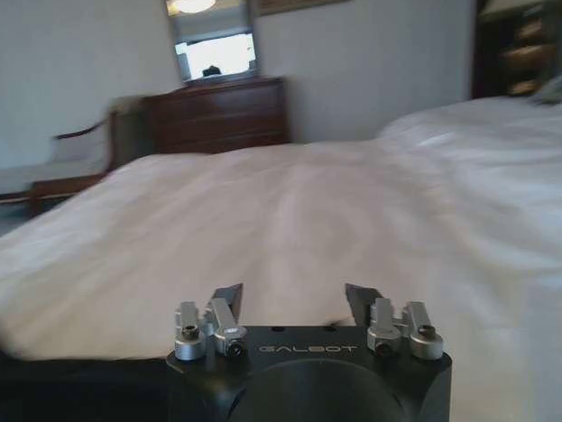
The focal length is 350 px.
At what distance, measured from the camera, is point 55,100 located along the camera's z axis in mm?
3370

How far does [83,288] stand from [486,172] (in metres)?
0.701

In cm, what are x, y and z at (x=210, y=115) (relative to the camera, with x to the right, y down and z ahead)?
(-56.6, -76.7, 284.7)

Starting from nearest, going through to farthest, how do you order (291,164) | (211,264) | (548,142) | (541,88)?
(211,264)
(548,142)
(291,164)
(541,88)

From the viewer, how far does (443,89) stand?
3.107 meters

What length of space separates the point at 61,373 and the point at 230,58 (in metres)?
3.184

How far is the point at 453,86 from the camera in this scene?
10.135ft

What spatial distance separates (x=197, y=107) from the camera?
2.832 metres

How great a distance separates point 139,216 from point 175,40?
9.268 feet

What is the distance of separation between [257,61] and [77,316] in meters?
3.035

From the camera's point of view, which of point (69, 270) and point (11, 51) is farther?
point (11, 51)

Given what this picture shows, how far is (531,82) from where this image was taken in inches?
72.88

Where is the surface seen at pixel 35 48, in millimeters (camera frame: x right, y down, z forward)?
(-2253, -1498, 3215)

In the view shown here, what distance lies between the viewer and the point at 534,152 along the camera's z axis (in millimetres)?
609

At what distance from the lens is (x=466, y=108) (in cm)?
120.4

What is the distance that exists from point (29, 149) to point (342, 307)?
13.684 feet

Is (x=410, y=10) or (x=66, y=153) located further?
(x=66, y=153)

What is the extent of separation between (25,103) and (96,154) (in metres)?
1.139

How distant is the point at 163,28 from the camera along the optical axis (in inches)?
121.57

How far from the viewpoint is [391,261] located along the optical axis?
0.472 meters

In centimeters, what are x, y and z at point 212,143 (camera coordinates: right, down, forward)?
(-56.6, -55.6, 292.4)

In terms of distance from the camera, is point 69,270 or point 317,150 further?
point 317,150

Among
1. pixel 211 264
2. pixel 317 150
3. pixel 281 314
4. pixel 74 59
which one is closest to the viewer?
pixel 281 314
